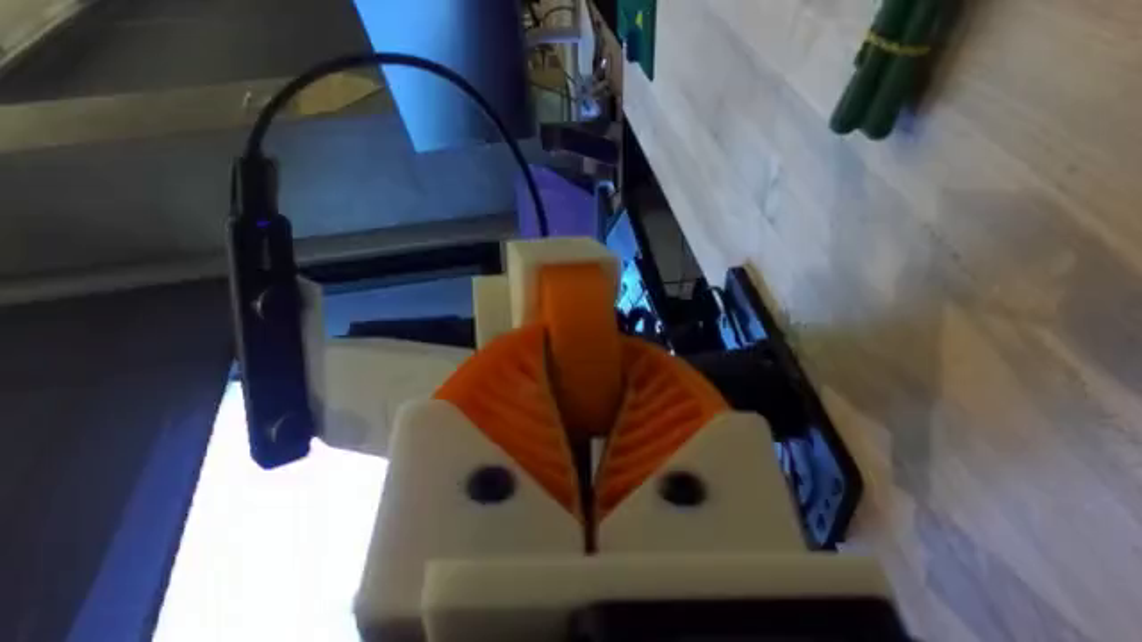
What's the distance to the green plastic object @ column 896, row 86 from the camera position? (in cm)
25.9

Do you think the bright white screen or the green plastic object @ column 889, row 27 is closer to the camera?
green plastic object

